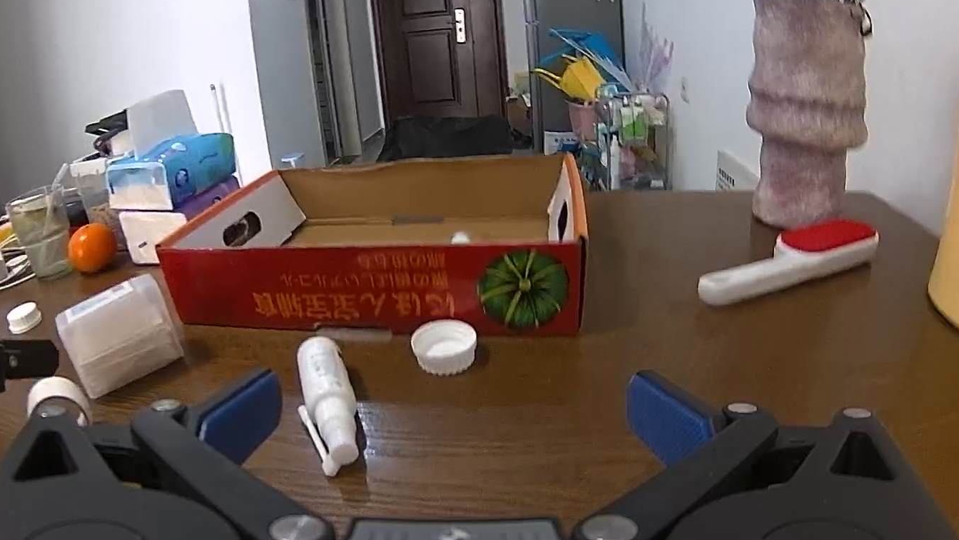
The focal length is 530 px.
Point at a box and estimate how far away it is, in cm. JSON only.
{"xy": [375, 296], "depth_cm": 36.7}
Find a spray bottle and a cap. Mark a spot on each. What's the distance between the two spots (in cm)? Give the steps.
Spray bottle: at (328, 392), depth ≈ 28.0 cm
Cap: at (443, 346), depth ≈ 33.5 cm
Gap in the image plane ≈ 6.4 cm
Depth gap = 33.5 − 28.0 = 5.5 cm
Distance = √(gap in the image plane² + depth gap²) = √(6.4² + 5.5²) = 8.4 cm
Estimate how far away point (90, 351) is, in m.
0.303
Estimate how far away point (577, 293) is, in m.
0.343
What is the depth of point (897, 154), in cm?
57.9
